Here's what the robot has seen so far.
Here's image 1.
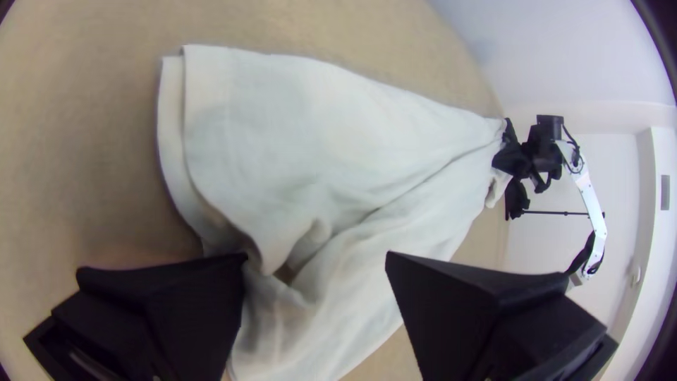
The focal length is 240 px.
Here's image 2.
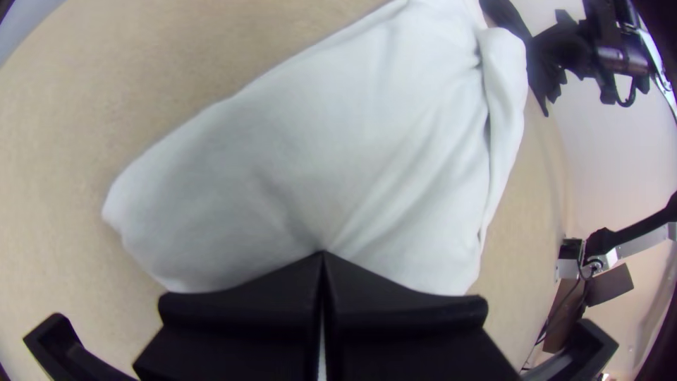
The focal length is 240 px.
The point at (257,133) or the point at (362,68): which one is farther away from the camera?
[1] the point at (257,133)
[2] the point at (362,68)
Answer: 2
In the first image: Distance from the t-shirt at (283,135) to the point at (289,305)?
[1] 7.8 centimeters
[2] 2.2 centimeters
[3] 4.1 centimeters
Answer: 1
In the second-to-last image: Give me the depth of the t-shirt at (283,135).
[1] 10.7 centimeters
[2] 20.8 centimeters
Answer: 1
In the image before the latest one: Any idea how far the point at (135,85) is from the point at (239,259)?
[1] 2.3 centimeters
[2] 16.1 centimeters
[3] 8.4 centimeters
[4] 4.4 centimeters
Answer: 3
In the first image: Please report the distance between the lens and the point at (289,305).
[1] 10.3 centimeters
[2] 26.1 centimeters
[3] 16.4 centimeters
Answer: 1
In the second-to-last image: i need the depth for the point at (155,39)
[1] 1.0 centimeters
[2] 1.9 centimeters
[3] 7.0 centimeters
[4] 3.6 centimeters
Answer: 3
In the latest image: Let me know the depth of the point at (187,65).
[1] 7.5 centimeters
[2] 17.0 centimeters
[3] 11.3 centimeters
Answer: 1
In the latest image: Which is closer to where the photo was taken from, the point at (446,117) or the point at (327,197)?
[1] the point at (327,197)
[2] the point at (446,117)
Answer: 1
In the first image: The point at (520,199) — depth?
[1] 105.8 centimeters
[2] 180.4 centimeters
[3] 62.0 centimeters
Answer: 3
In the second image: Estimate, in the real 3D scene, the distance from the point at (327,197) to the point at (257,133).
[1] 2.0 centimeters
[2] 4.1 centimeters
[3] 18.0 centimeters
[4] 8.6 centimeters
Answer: 2
